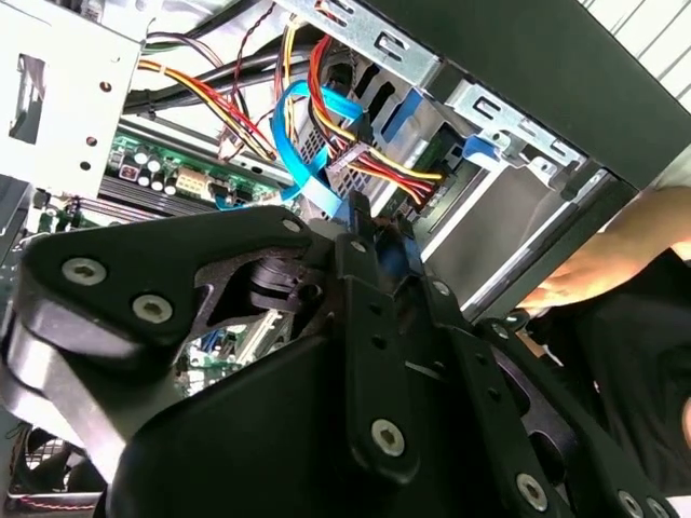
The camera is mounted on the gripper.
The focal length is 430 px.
Depth check: which is nearer the camera, pixel <326, 375> or pixel <459, 198>? Pixel <326, 375>.
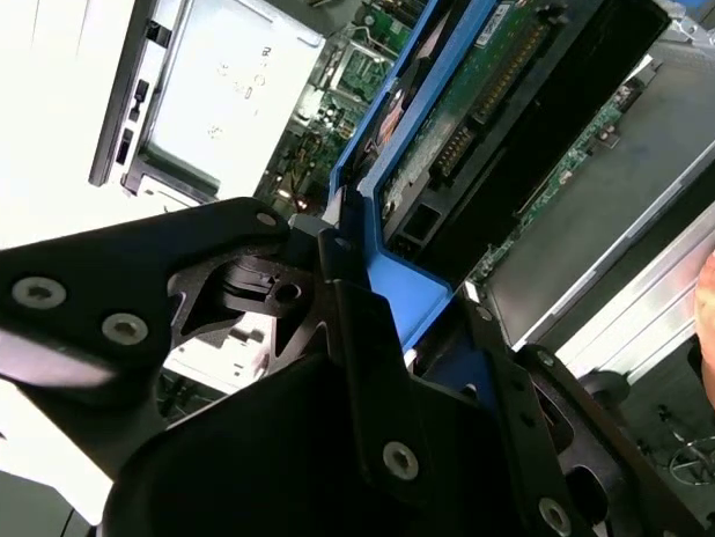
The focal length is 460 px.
Depth check: which is nearer the camera, pixel <221, 120> or pixel <360, 461>? Pixel <360, 461>.
